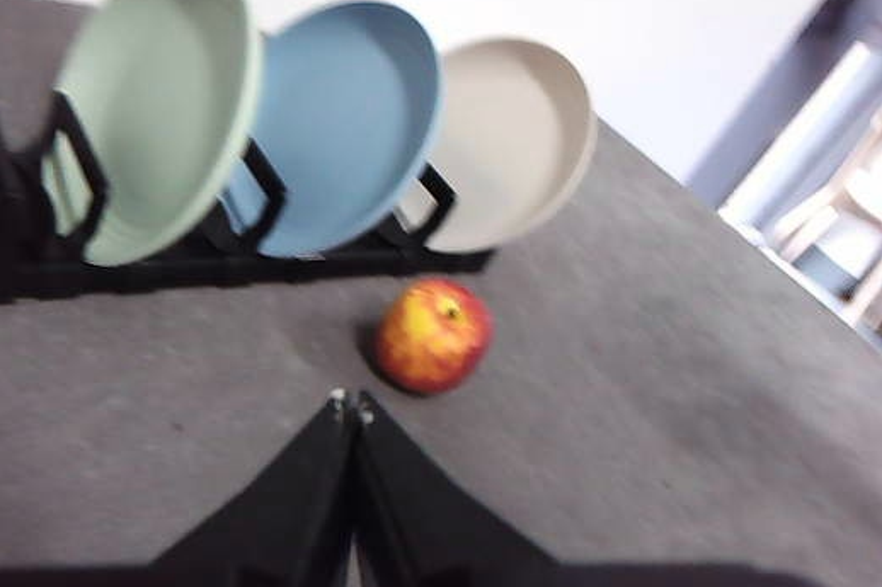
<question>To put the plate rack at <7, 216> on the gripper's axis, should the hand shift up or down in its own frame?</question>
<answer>down</answer>
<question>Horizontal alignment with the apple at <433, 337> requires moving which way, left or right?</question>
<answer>right</answer>
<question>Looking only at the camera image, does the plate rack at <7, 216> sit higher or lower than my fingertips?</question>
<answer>higher</answer>
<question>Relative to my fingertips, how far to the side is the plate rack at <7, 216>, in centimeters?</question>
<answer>left 18.0</answer>
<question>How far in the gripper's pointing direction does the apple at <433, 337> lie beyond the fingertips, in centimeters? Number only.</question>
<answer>31.3</answer>
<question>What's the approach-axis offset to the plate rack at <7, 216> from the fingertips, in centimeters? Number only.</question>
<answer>27.5</answer>
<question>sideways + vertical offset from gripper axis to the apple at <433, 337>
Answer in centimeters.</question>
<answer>right 5.0, then down 13.8</answer>
